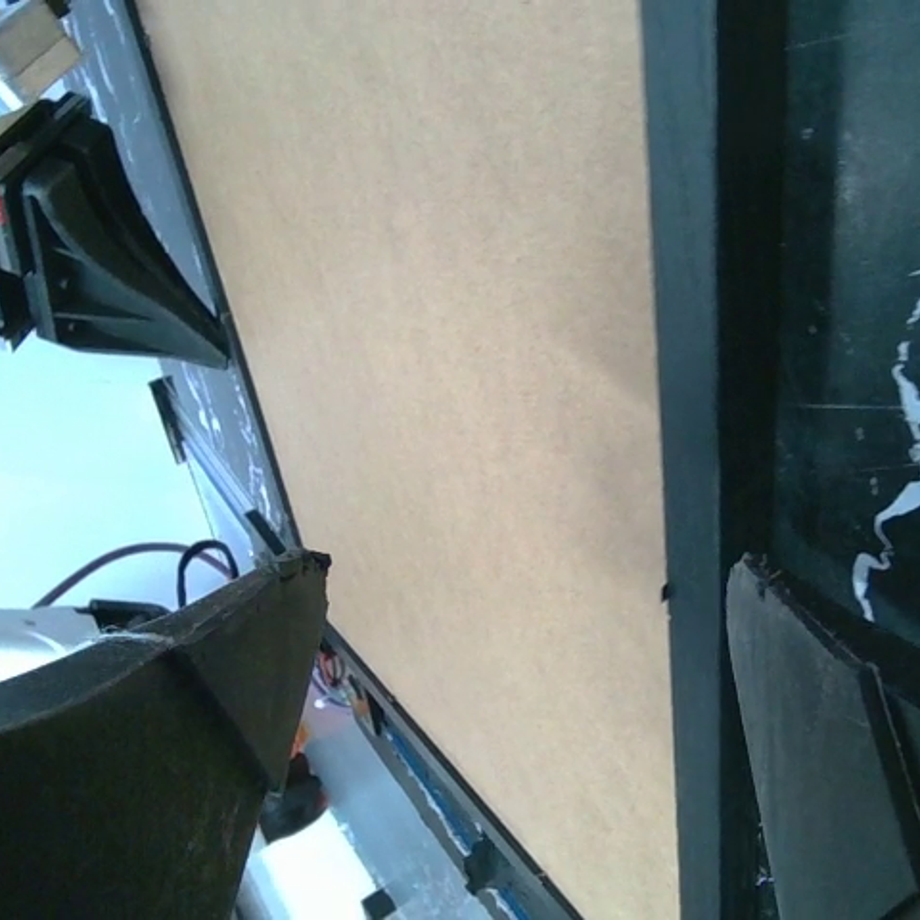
Does the brown board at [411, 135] lie left or right of the jaws?
[a] left
[b] right
a
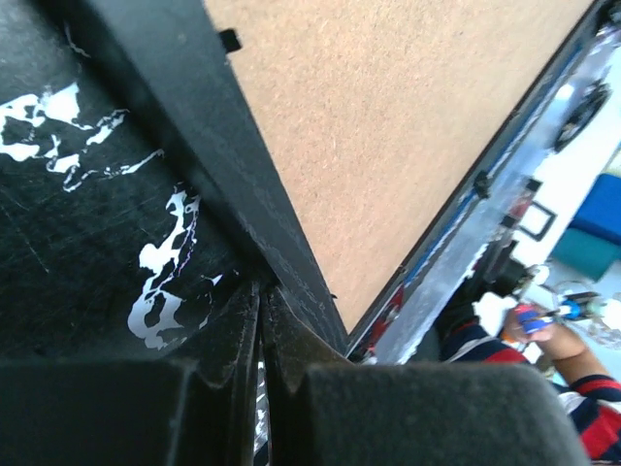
Does the brown board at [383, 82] lie left or right of the jaws?
[a] right
[b] left
a
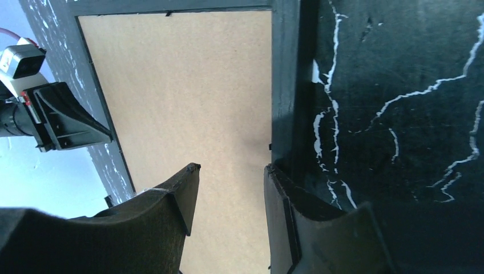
Does the brown board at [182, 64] lie left or right of the jaws?
[a] right
[b] left
b
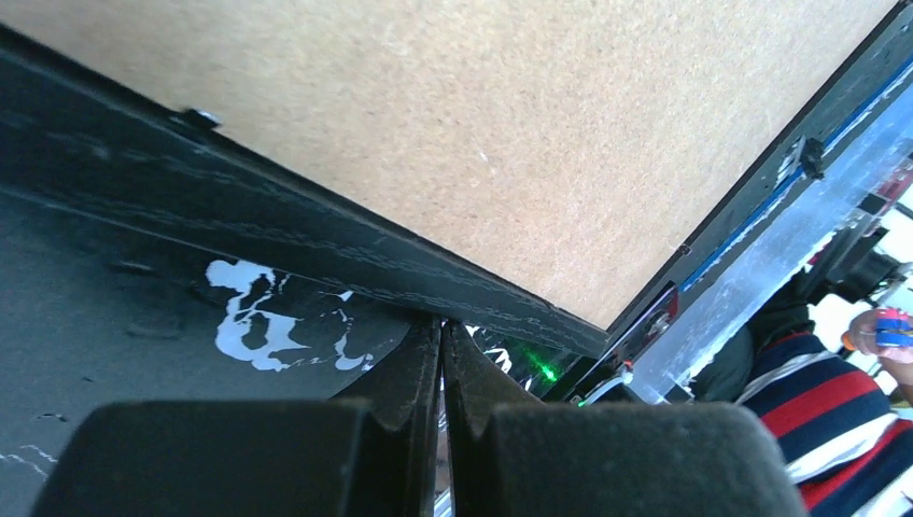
Does the brown board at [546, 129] lie left or right of the jaws?
[a] right
[b] left
a
